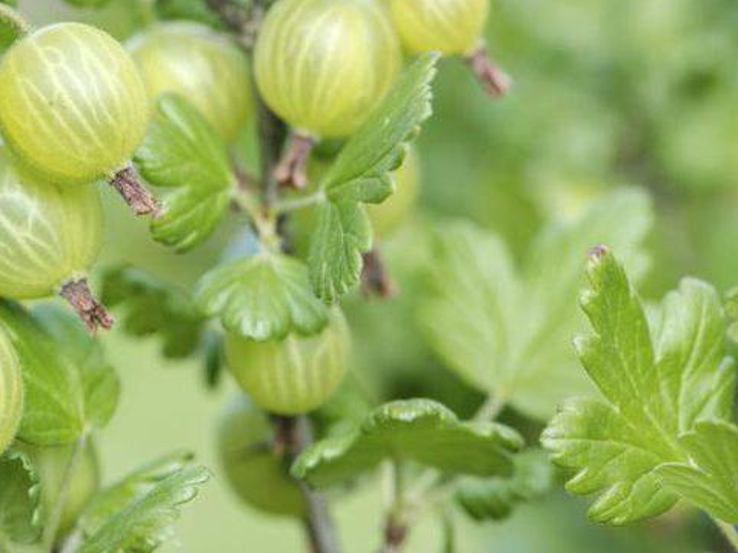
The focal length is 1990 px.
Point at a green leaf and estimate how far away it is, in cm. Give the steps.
Location: (640, 392)
Endpoints: (609, 521), (683, 281)
Span in the image = √((683 − 609)² + (521 − 281)²) = 251 px
Physical span ≈ 2.9 cm
Depth = focal length × physical span / span in the image = 1990 × 2.9 / 251 = 23.0 cm
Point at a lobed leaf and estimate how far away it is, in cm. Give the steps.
Location: (409, 443)
Endpoints: (295, 461), (520, 437)
Span in the image = √((520 − 295)² + (461 − 437)²) = 226 px
Physical span ≈ 2.8 cm
Depth = focal length × physical span / span in the image = 1990 × 2.8 / 226 = 24.7 cm
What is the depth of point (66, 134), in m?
0.22
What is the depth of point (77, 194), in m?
0.24
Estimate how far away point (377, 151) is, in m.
0.24
